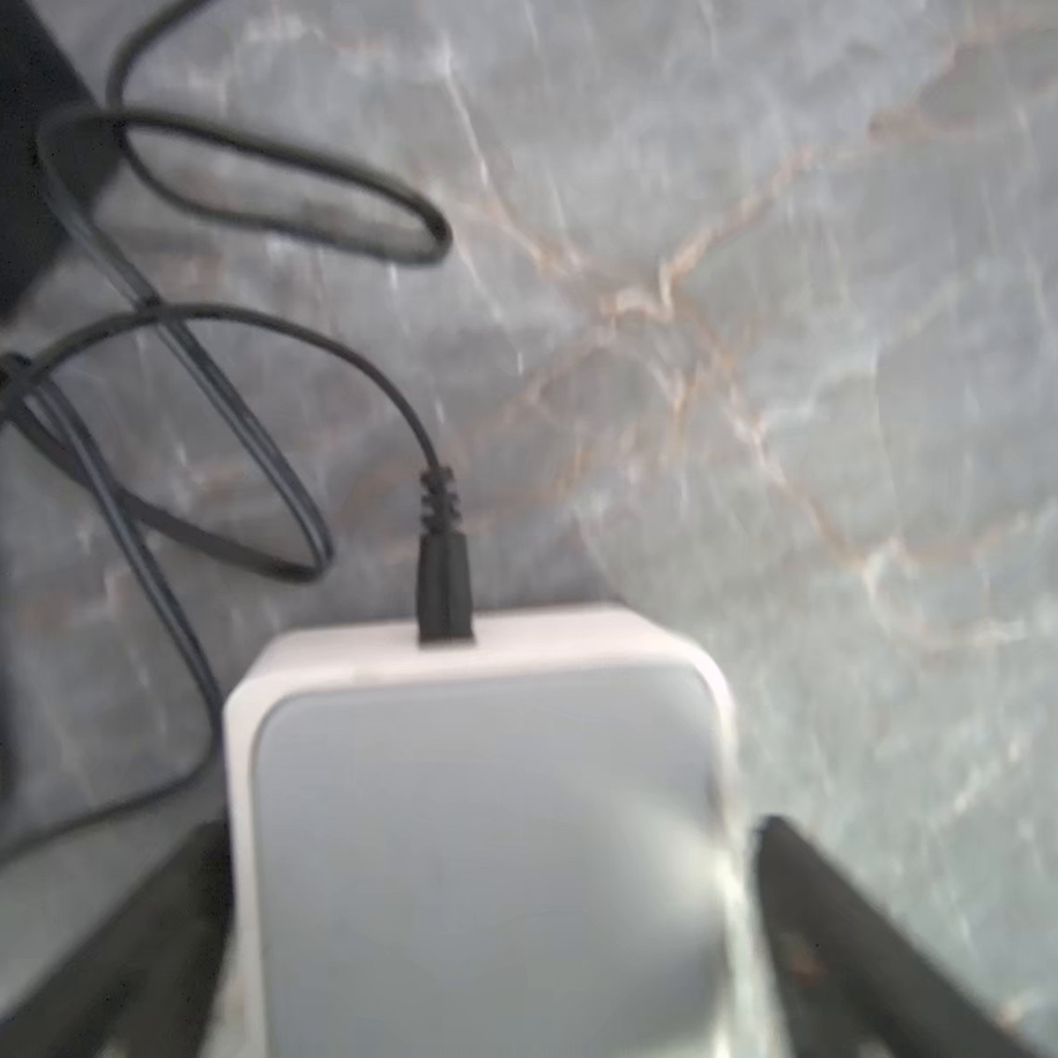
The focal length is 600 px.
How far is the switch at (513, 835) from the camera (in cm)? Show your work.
Real span: about 7.2 cm
Opposite edges: (236, 842), (743, 830)
Span in the image = sqrt((743 - 236)^2 + (842 - 830)^2) = 507 px
Depth = focal length * real span / span in the image = 600 * 7.2 / 507 = 8.5 cm
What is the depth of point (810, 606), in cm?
11.9
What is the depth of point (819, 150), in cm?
11.5
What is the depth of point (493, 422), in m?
0.105
